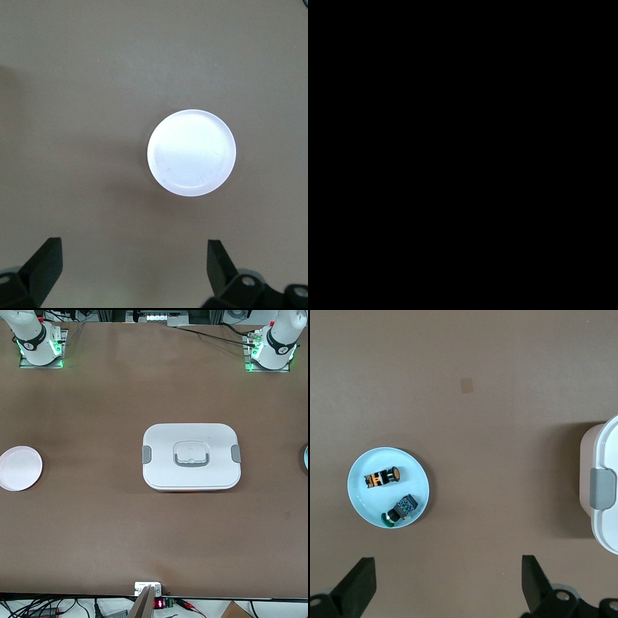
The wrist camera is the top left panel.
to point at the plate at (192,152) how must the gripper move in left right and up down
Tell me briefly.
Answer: Just 9.6 centimetres right and 2.1 centimetres up.
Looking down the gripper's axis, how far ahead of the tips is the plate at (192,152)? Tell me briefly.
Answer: Roughly 36.8 centimetres ahead of the tips.
